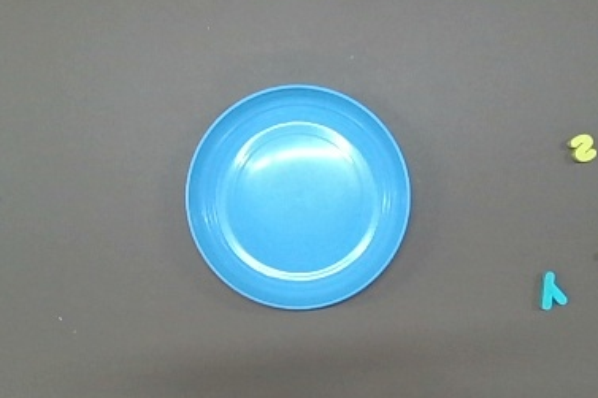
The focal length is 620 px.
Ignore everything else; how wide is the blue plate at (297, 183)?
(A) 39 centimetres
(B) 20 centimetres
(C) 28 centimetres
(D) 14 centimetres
B

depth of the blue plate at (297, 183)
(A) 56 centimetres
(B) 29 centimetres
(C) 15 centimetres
A

